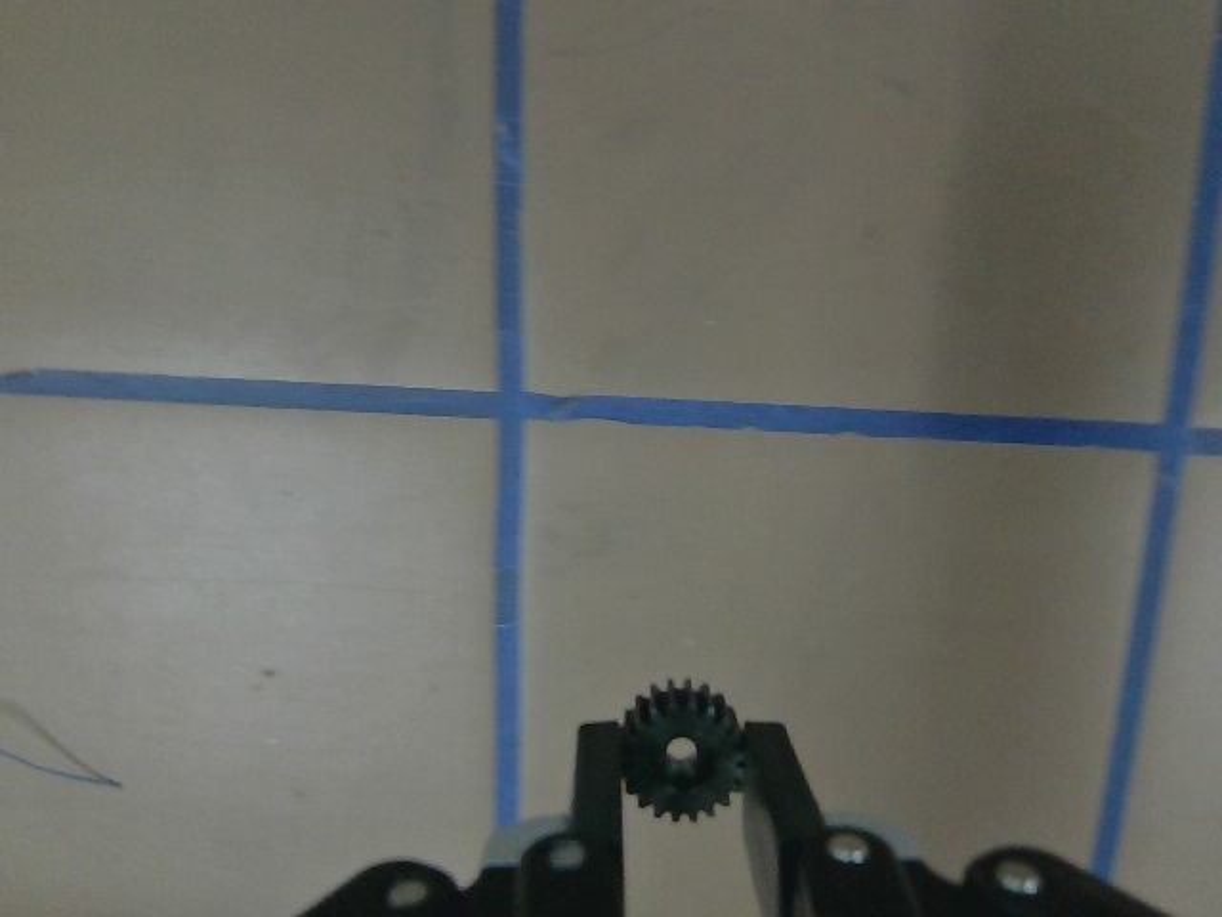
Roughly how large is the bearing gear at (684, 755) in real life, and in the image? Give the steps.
Physical size ≈ 2.2 cm
Edge pixels: (684, 682), (684, 814)
Size in pixels = 814 - 682 = 132 px
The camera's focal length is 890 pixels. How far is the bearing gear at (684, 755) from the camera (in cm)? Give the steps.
Depth = focal length × physical size / size in pixels = 890 × 2.2 / 132 = 14.8 cm
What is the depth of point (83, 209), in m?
0.312
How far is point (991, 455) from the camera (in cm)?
32.2
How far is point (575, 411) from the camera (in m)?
0.323
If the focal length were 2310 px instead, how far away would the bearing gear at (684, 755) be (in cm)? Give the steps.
Depth = focal length × physical size / size in pixels = 2310 × 2.2 / 132 = 38.5 cm
